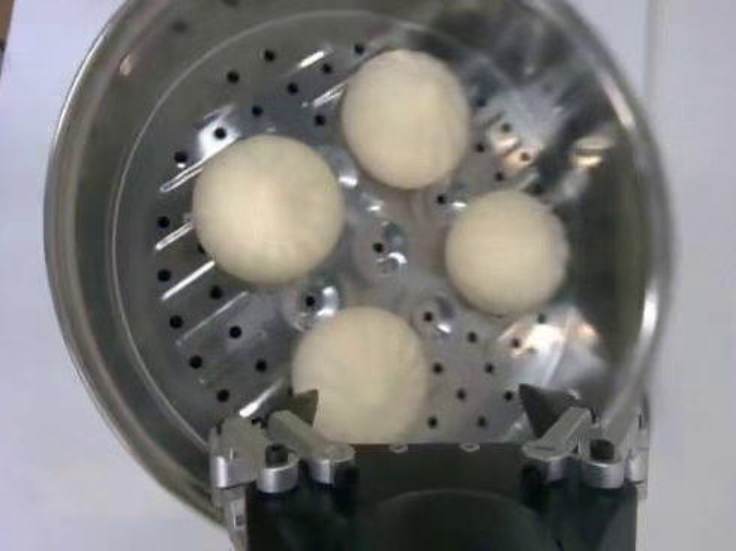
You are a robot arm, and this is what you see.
spatial distance the perforated steel tray near 368,255 to point 537,229 (inches) = 3.8
closest between point 303,38 and point 396,351 = point 396,351
depth offset point 673,102 relative to point 44,375 (inches) = 5.7
the perforated steel tray near 368,255 observed depth (inches) = 11.4
viewer distance to point 537,229 (inches) = 10.4
range to point 54,470 (inches) = 14.8
